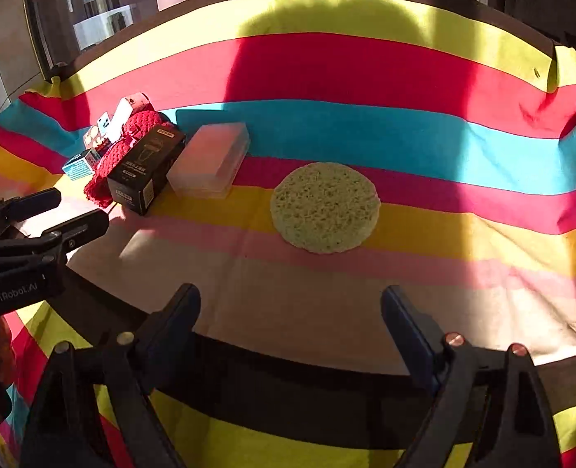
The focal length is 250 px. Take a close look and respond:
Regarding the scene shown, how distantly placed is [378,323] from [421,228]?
7.8 cm

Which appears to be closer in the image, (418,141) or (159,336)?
(159,336)

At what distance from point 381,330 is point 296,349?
48mm

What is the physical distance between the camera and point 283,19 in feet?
0.50

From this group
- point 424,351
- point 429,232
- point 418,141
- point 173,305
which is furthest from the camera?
point 418,141

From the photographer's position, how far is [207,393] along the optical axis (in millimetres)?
114

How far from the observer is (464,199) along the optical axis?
0.18 m

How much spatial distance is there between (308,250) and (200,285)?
7.4 cm

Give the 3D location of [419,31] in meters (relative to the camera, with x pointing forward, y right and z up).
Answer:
(0.129, 0.102, 0.155)

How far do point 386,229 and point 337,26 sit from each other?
16.4 cm

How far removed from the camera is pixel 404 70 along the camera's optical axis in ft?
0.51

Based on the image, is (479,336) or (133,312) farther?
(133,312)

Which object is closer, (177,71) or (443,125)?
(443,125)

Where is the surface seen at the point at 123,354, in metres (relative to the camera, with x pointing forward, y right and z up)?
(0.063, -0.054, -0.040)

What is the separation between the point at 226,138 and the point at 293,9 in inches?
5.14

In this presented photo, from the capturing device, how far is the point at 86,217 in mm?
122

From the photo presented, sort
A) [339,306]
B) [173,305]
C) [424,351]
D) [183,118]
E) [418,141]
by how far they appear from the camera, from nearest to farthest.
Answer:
[424,351] < [173,305] < [339,306] < [418,141] < [183,118]

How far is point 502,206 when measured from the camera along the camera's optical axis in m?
0.17

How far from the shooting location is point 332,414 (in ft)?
0.34

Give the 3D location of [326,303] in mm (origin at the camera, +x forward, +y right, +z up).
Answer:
(142, 22, -40)

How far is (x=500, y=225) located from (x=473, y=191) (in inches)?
1.61

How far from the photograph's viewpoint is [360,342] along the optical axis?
0.12 metres

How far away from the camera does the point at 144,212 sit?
19.8cm
